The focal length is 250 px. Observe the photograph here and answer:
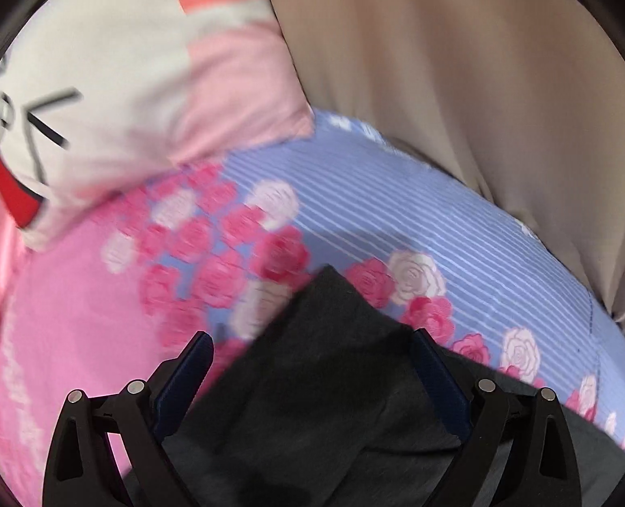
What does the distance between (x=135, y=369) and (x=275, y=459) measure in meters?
0.093

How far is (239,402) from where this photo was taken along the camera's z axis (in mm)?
102

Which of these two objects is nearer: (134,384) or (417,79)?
(134,384)

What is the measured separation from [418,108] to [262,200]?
129 millimetres

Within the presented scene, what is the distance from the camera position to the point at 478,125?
115 mm

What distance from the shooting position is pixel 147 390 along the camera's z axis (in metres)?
0.059

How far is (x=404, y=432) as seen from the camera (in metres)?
0.092

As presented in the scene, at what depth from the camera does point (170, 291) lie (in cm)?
13.4

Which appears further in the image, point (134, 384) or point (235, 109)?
point (235, 109)

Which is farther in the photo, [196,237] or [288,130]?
[288,130]

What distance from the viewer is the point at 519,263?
0.138 meters

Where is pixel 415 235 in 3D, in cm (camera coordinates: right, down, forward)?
(6.6, -1.2, 15.2)

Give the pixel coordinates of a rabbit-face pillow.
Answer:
(108,94)

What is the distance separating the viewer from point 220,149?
18.7 centimetres

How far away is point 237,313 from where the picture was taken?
0.128m

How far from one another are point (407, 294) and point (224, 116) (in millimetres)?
182

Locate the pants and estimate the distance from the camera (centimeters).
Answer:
[327,357], 11.4 centimeters

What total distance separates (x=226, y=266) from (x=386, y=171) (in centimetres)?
13.7

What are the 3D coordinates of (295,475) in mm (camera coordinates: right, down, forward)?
(-8, 103, 83)
